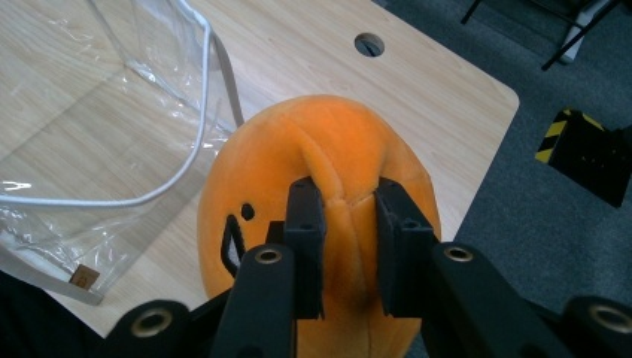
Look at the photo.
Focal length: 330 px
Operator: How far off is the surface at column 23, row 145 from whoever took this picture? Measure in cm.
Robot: 37.9 cm
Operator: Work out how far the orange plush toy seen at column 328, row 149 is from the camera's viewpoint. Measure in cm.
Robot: 10.3 cm
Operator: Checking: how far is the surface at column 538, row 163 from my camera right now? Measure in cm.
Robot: 129.2 cm
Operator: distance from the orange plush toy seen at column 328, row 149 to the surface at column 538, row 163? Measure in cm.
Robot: 148.8 cm
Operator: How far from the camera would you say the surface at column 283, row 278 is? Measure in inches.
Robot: 2.5 in
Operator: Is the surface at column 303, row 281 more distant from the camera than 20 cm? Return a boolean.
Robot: False
